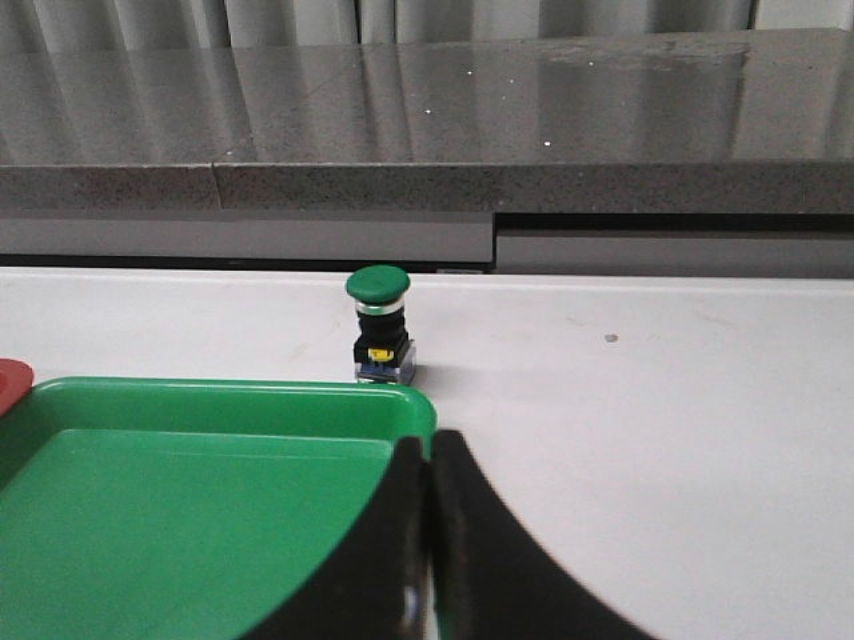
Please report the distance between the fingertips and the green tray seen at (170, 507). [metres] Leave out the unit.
0.271
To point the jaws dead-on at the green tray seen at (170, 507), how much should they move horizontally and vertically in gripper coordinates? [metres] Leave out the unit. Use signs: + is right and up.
-0.135, -0.147
